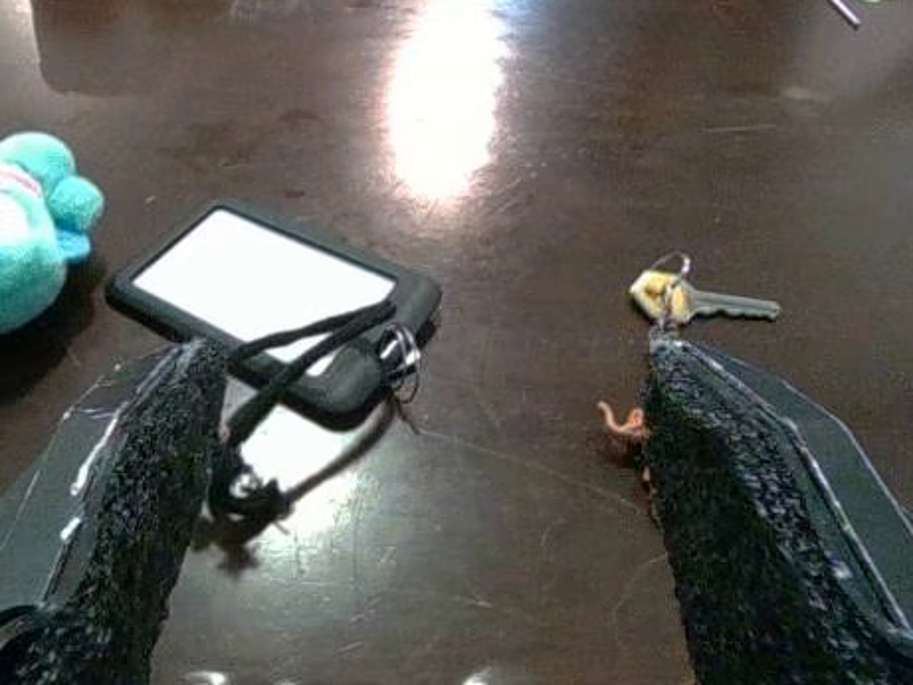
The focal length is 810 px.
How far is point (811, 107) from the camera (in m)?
0.384
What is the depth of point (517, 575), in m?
0.210
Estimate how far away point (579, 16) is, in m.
0.456
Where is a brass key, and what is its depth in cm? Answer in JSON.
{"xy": [652, 288], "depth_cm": 28.8}
